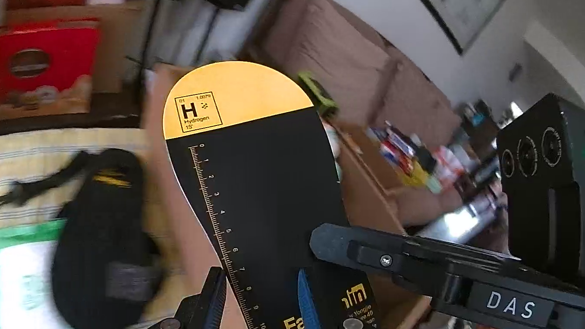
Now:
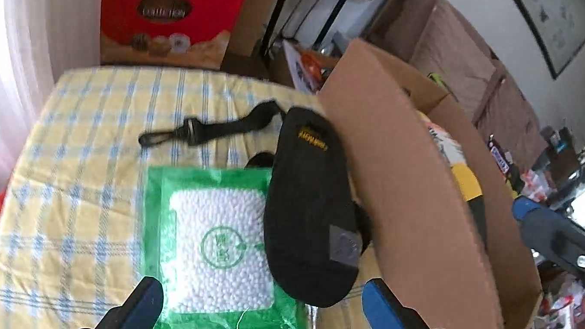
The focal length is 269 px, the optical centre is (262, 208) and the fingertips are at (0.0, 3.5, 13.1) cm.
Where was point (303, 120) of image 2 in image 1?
[107, 162]
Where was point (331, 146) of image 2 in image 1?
[133, 182]
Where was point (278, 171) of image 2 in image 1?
[66, 220]
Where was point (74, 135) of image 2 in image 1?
out of view
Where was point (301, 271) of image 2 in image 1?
[80, 308]
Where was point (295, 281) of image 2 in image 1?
[77, 317]
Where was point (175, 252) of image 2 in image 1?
[0, 299]
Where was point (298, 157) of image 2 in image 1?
[93, 201]
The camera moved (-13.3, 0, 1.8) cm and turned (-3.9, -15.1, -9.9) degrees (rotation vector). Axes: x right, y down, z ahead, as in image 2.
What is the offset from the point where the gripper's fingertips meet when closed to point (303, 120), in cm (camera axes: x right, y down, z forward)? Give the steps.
Same point in image 1: (107, 162)
Lens distortion: too large to triangulate
Depth by eye ≈ 27.8 cm
Right of the camera ≈ 4.5 cm
Down from the camera ≈ -9.5 cm
Offset = (right, down, depth) − fingertips = (4.5, -9.5, 27.8) − (0.0, 3.5, 13.1) = (4.5, -13.0, 14.7) cm
If I closed now, would that point be between the fingertips? no
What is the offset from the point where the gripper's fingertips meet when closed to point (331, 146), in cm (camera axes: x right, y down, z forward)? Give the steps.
Same point in image 1: (133, 182)
Lens distortion: too large to triangulate
Depth by eye ≈ 27.3 cm
Right of the camera ≈ 7.3 cm
Down from the camera ≈ -6.6 cm
Offset = (right, down, depth) − fingertips = (7.3, -6.6, 27.3) − (0.0, 3.5, 13.1) = (7.3, -10.1, 14.2) cm
If I closed now, would that point be between the fingertips? no
